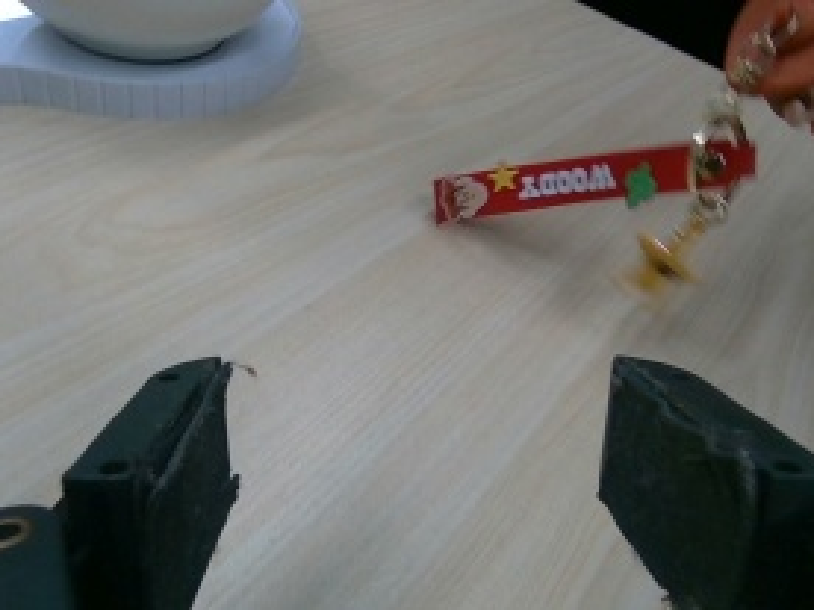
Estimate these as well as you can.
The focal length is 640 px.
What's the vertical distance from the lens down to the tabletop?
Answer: 14.7 centimeters
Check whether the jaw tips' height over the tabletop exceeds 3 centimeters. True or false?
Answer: true
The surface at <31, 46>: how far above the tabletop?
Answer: 1.5 centimeters
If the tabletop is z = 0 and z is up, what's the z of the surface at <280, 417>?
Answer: 0.0 centimeters
